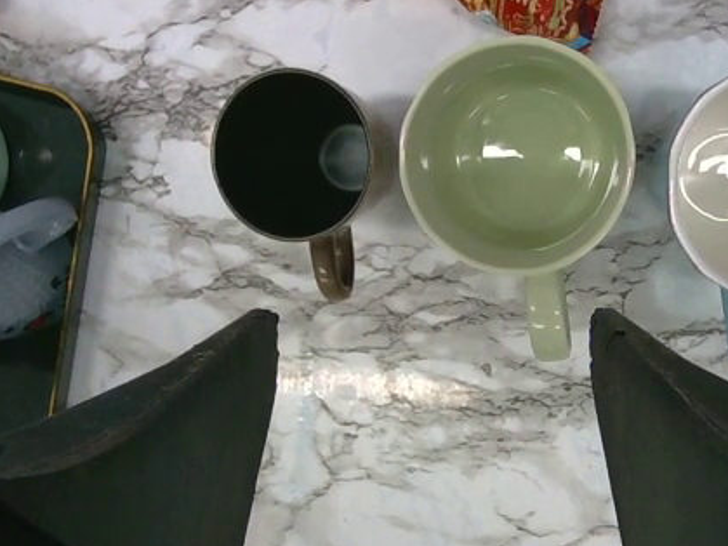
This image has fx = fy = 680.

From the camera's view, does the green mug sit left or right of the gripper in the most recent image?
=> right
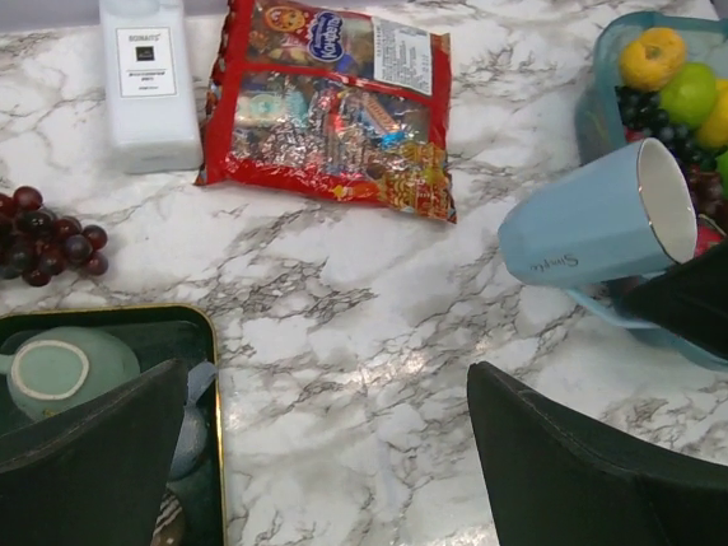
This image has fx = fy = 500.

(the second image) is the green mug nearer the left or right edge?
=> left
